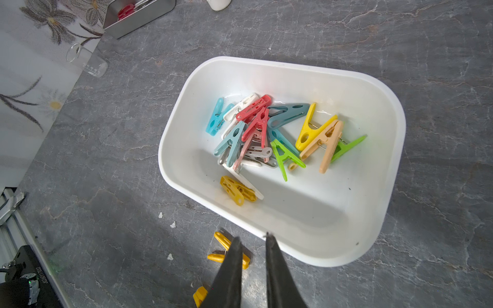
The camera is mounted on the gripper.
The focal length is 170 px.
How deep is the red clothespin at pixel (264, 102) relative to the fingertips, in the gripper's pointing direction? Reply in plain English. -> 18.4 centimetres ahead.
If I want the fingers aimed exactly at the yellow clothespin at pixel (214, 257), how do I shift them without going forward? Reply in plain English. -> Correction is 4.6 centimetres left and 12.8 centimetres down.
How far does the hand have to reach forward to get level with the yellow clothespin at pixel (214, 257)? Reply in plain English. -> 7.9 centimetres from the fingertips.
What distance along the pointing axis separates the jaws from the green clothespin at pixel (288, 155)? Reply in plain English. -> Roughly 12.3 centimetres.
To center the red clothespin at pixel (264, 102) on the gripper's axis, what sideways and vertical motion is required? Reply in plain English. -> You'd move 1.9 centimetres right and 3.4 centimetres up.
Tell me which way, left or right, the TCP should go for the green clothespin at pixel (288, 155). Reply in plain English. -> right
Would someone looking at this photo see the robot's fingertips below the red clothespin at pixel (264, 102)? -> Yes.
